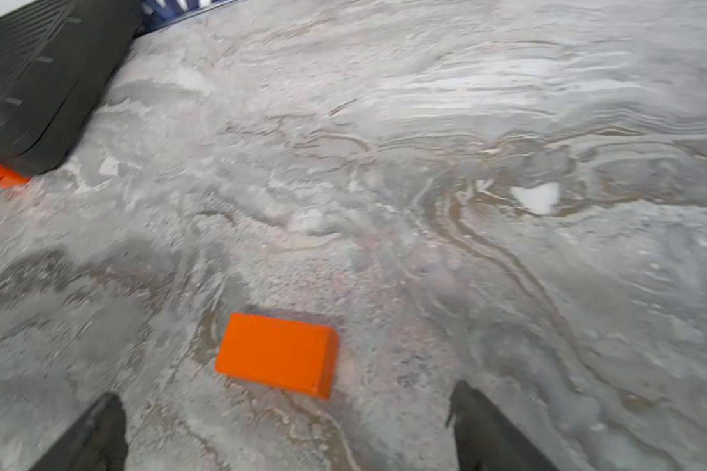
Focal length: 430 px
how long is the thing, the orange block
around 0.062 m
